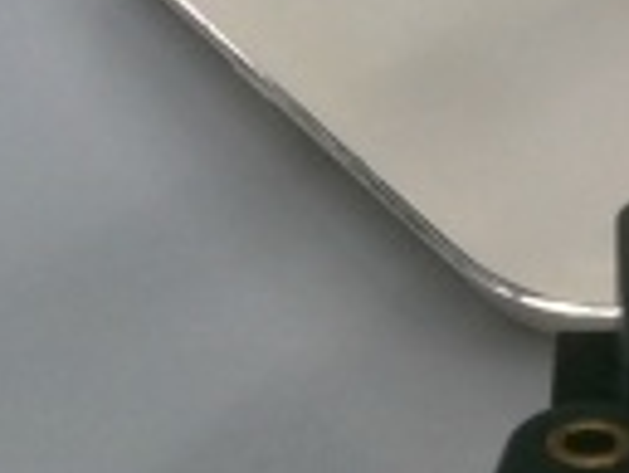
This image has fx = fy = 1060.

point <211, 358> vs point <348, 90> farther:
point <348, 90>
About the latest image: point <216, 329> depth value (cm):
16.4
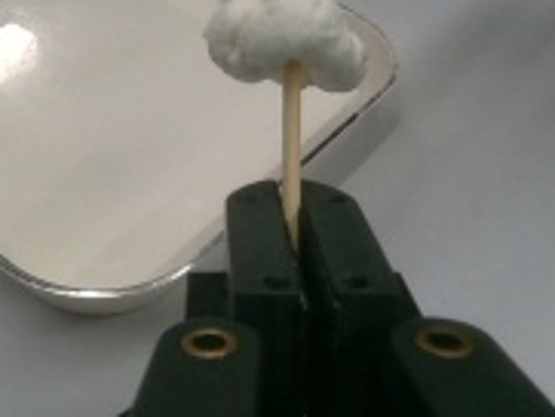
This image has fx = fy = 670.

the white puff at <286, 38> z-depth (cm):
9.8
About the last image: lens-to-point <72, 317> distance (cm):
15.4
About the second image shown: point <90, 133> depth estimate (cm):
19.4
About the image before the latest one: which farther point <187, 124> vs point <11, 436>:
point <187, 124>
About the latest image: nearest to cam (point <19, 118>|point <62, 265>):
point <62, 265>
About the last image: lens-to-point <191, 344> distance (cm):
7.1
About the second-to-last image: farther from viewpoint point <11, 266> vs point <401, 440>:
point <11, 266>
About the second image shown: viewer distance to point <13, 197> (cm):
17.3
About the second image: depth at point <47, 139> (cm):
18.9
